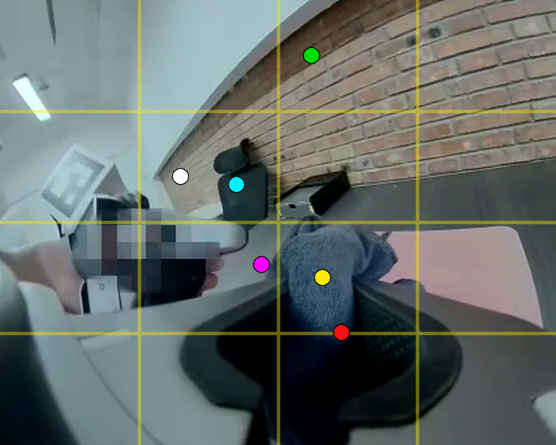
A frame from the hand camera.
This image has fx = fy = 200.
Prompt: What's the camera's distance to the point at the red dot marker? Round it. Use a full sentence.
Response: As far as I can tell, the point at the red dot marker is 10 centimetres from the camera.

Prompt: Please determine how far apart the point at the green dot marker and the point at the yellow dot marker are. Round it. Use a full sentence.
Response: The estimated distance from the point at the yellow dot marker to the point at the green dot marker is 82 centimetres.

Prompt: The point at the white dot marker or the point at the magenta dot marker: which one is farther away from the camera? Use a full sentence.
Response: Given the point at the white dot marker and the point at the magenta dot marker, the farther one from the lens is the point at the white dot marker.

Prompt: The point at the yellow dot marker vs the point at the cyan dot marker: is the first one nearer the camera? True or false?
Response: True.

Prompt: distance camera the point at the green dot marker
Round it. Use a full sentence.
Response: Relative to the camera, the point at the green dot marker sits at a depth of 57 centimetres.

